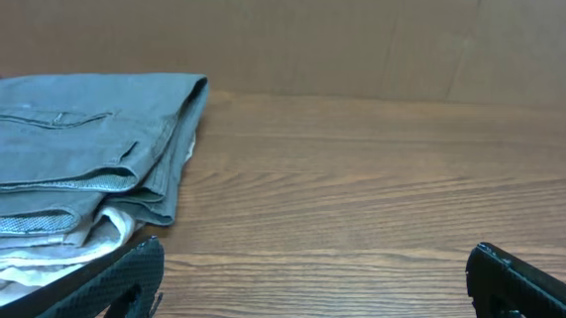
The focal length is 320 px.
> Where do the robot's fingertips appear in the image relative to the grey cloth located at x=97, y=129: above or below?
Below.
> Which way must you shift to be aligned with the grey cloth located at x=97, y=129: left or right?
Left.
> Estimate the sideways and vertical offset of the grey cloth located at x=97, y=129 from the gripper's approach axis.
20.5 cm to the left and 4.9 cm down.
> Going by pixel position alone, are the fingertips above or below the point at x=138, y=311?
Above.
